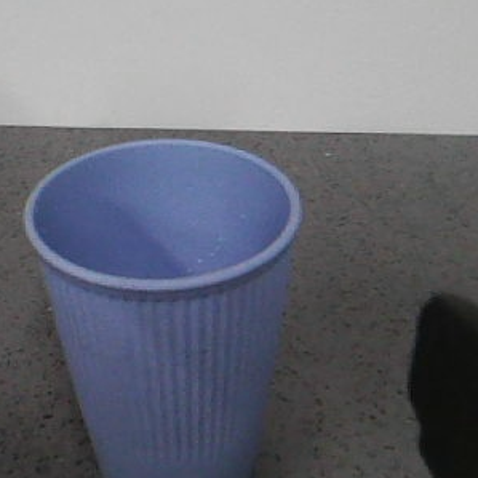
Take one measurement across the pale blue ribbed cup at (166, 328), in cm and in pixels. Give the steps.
Physical size ≈ 6.8 cm
Opposite edges: (66, 359), (286, 292)
Size in the image = √((286 - 66)² + (359 - 292)²) = 230 px
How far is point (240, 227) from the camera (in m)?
0.260
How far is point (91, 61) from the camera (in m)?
0.511
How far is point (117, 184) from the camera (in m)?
0.266
